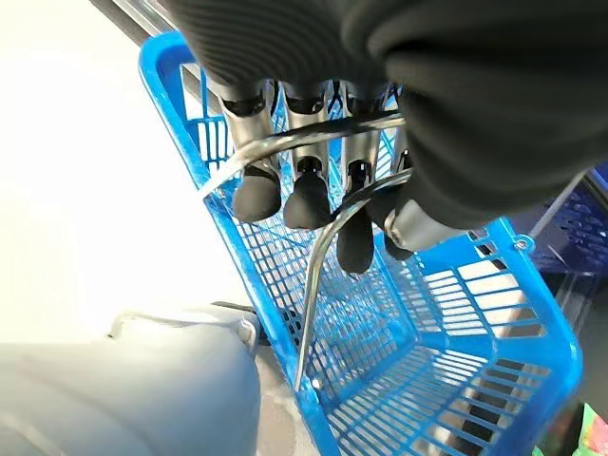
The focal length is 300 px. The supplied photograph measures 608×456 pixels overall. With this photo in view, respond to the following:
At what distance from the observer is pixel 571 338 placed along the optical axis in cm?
30.9

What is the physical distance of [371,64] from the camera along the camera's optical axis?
6.6 cm

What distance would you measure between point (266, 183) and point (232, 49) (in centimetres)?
5.2

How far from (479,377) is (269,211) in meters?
0.395

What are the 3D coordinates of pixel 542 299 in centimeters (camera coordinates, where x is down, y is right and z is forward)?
(5.8, 24.7, 31.6)

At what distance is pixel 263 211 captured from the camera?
11.9 centimetres

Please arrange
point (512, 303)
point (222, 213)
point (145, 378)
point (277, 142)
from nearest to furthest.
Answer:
point (277, 142)
point (145, 378)
point (222, 213)
point (512, 303)

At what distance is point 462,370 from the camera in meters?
0.406

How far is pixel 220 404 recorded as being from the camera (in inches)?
6.78

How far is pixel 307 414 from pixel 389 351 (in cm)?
27.4

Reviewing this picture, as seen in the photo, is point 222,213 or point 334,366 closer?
point 222,213

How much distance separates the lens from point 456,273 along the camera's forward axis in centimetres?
40.6

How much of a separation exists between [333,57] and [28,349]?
17.8 cm

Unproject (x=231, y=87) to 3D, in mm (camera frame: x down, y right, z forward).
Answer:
(-50, -25, 95)

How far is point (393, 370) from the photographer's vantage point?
1.430 feet

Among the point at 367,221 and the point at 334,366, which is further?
the point at 334,366

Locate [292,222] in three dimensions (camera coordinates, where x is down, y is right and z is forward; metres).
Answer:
(-0.009, -0.008, 0.121)

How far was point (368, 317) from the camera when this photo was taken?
466 millimetres

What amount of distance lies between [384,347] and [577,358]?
0.226m

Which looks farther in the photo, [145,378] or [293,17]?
[145,378]

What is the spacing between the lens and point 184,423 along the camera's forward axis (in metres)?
0.144

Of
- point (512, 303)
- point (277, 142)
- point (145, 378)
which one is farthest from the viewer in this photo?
point (512, 303)

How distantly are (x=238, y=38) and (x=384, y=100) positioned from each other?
0.063 m
